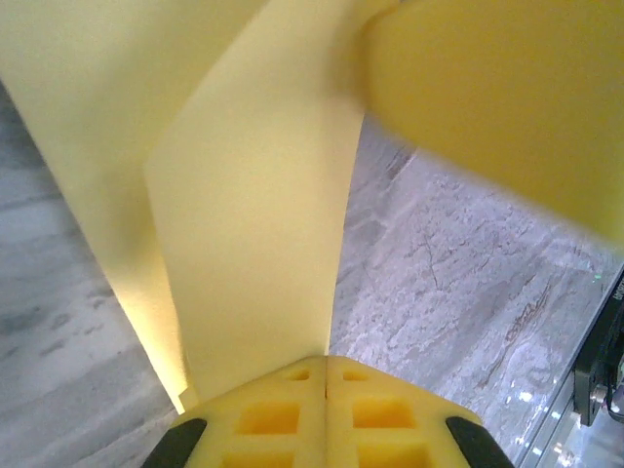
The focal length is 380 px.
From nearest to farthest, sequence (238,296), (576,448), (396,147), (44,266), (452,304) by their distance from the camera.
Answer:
(44,266) → (238,296) → (396,147) → (452,304) → (576,448)

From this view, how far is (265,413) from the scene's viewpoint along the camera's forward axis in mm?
71

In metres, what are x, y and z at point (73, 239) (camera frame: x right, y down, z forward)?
(-0.036, 0.001, 0.056)

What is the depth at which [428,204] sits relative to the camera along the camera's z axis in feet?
0.373

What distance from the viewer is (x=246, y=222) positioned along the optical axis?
0.073 meters

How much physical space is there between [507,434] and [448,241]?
0.135 meters

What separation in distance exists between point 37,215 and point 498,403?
196 millimetres

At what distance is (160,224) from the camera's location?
0.205 ft

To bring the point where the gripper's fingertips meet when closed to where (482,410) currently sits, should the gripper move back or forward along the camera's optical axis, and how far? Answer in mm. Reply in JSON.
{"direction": "forward", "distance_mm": 75}

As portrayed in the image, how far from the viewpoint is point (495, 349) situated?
166 mm

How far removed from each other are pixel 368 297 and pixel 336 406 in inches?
1.54

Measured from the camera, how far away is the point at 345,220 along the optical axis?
0.092 m

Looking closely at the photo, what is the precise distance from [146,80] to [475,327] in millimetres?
140

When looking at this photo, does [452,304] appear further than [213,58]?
Yes

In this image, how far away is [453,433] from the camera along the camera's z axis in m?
0.058

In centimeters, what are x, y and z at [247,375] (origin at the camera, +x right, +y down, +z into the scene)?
(-1.4, 2.9, 7.9)

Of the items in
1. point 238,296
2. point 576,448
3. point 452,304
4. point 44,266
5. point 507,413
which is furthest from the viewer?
point 576,448

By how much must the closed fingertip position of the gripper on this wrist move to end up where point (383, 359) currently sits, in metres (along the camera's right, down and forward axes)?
(0.018, 0.002, 0.019)

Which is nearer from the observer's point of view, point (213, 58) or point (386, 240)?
point (213, 58)

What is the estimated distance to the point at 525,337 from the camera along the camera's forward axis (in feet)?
0.617

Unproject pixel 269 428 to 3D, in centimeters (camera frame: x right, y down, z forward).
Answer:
(-0.9, 3.7, 7.3)

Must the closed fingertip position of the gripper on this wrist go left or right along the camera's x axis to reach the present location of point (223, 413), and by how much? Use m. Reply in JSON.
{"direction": "left", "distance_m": 0.017}

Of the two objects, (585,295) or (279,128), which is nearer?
(279,128)

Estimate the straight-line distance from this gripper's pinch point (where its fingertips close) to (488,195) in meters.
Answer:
0.091

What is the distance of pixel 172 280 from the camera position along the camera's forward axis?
0.066 m

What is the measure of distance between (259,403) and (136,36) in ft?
0.209

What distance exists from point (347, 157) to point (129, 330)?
0.182ft
